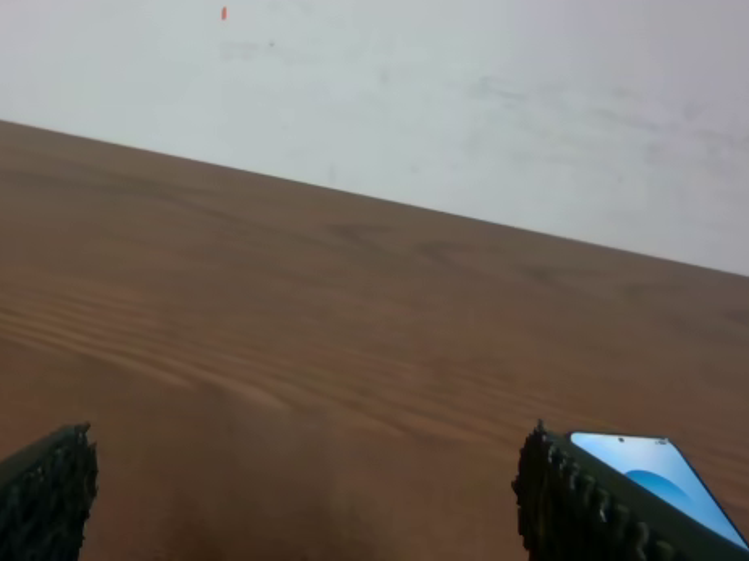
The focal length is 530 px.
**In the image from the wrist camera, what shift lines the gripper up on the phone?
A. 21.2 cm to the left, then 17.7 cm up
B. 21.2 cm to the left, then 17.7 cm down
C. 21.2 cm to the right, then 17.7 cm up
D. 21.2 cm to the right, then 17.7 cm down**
D. 21.2 cm to the right, then 17.7 cm down

